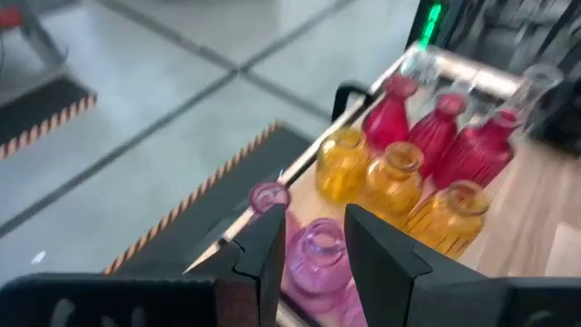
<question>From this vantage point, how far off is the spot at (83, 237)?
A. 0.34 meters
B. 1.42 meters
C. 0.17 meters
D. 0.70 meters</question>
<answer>B</answer>
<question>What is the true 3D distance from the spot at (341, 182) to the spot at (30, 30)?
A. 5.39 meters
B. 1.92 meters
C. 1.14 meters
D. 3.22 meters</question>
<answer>D</answer>
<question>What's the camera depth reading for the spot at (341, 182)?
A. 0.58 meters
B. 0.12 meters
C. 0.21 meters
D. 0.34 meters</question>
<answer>D</answer>
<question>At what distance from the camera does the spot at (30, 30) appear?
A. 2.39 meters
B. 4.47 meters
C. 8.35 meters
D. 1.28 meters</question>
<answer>A</answer>
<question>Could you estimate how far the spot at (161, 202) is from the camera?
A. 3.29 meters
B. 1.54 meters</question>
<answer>B</answer>
